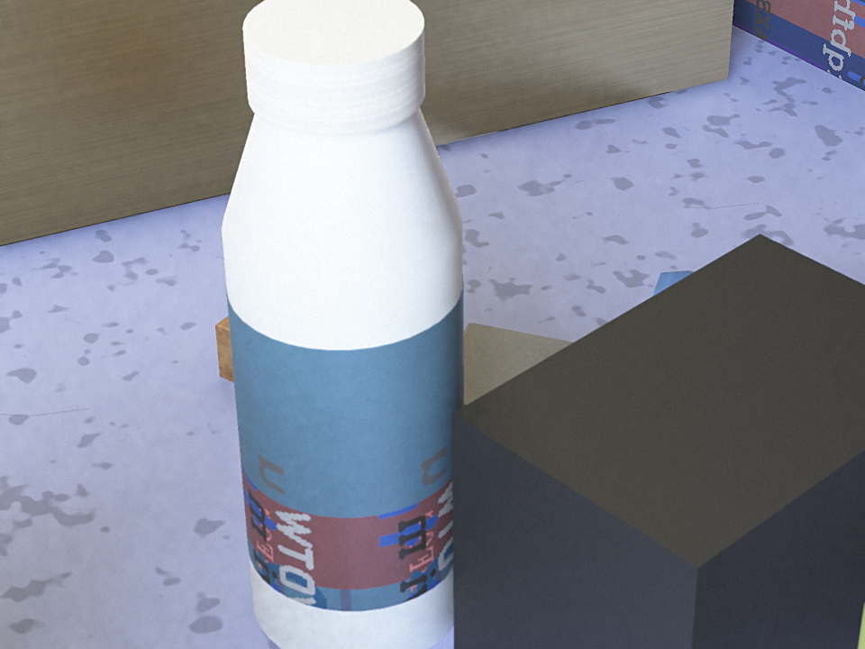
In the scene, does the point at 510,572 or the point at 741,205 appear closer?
the point at 510,572

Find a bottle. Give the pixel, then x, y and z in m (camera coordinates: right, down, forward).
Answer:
(344, 329), at (-0.015, 0.001, 0.346)

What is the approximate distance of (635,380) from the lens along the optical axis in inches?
14.44

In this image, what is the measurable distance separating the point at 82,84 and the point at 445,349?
0.176m

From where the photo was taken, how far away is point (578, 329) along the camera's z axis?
0.485 meters

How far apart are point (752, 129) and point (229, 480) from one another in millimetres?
202

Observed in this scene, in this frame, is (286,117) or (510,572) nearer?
(286,117)

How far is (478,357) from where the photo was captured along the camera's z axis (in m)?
0.423

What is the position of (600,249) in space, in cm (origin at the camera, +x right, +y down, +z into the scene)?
(4.2, -1.9, 51.4)

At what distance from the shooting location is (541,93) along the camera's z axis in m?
0.558

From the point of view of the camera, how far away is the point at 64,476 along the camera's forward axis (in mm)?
441

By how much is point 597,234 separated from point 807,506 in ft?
0.608

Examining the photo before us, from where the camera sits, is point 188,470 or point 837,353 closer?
point 837,353

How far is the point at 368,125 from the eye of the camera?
1.090 ft

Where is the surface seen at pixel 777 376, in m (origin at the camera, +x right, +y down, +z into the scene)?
(0.062, 0.009, 0.367)

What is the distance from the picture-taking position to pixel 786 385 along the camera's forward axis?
0.365 meters

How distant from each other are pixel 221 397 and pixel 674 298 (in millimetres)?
123

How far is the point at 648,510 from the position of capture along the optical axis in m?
0.337
